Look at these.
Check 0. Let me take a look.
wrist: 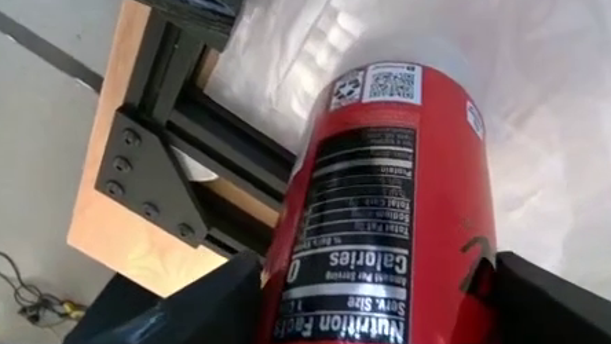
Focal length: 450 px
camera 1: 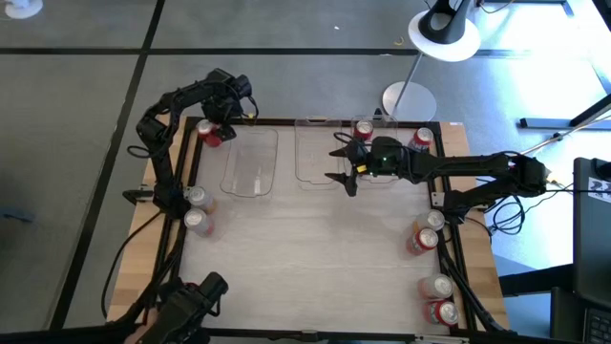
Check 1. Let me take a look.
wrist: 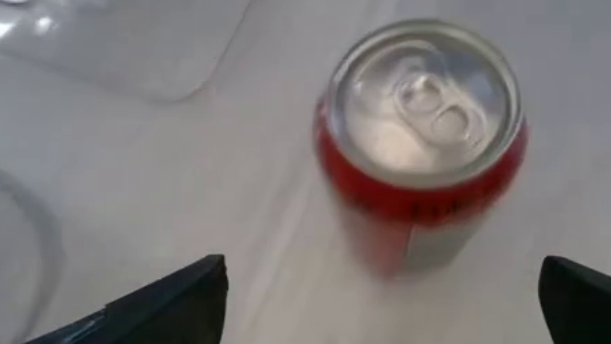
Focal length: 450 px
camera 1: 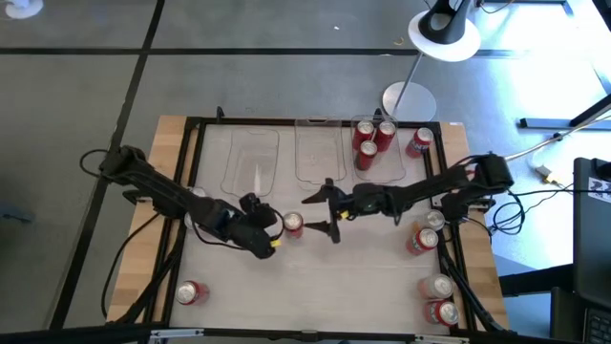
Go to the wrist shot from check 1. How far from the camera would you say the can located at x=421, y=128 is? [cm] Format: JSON {"value_cm": 12.2}
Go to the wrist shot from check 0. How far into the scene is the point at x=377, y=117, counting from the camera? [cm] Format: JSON {"value_cm": 12.0}
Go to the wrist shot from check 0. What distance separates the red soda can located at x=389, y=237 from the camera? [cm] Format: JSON {"value_cm": 9.2}
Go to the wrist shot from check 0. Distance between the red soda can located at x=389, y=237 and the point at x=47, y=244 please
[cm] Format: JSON {"value_cm": 223.2}
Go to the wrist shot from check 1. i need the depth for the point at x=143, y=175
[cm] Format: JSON {"value_cm": 27.5}
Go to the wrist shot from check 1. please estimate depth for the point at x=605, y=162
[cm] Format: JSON {"value_cm": 23.2}
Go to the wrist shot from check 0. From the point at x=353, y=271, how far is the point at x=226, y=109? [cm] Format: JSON {"value_cm": 12.7}
